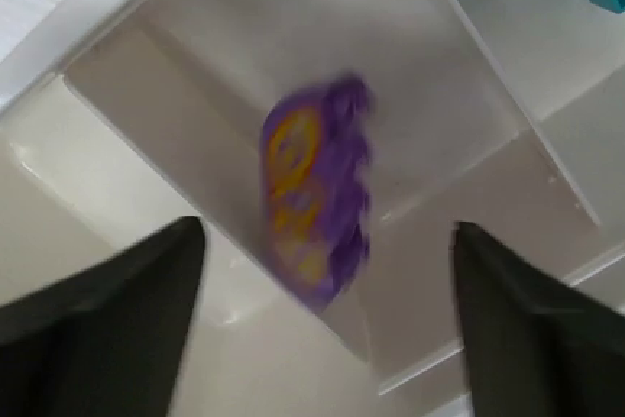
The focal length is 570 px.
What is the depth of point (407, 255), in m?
0.221
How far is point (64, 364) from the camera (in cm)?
7.8
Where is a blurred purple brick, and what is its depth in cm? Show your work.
Position in the image: (313, 186)
Edges: (316, 86), (316, 309)
Apparent size = 309 − 86 = 223 px
Actual size ≈ 7.0 cm
Distance = focal length × actual size ÷ apparent size = 570 × 7.0 ÷ 223 = 17.9 cm
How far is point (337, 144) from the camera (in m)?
0.170
